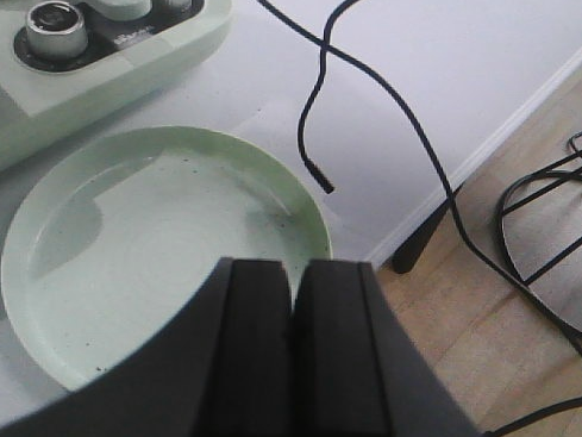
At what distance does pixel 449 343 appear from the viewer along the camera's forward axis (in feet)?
4.055

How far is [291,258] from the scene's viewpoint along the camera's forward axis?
374 millimetres

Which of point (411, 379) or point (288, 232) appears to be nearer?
point (411, 379)

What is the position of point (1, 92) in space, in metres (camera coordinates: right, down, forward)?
(-0.166, -0.073, 0.335)

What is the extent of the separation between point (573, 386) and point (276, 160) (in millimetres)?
1091

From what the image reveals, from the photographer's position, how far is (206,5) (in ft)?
1.336

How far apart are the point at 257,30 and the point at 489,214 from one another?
3.575ft

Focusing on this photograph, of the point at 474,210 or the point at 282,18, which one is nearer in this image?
the point at 282,18

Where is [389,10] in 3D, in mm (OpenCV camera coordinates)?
(94, -198, 542)

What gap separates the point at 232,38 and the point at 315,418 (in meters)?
0.447

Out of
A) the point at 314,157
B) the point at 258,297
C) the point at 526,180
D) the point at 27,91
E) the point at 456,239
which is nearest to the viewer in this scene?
the point at 258,297

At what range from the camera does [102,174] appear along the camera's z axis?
1.243ft

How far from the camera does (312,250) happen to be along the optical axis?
37.5 centimetres

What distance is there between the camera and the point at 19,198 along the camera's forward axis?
365mm

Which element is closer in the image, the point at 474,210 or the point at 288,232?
the point at 288,232

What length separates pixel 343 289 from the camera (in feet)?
0.338

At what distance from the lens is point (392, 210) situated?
1.368 ft

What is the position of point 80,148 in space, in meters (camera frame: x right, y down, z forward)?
(-0.141, -0.047, 0.392)

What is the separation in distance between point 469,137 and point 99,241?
0.970 feet

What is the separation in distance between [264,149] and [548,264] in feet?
3.413

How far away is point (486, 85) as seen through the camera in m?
0.509

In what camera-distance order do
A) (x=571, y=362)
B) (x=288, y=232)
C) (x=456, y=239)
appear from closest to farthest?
(x=288, y=232) < (x=571, y=362) < (x=456, y=239)

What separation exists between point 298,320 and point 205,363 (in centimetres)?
2.4
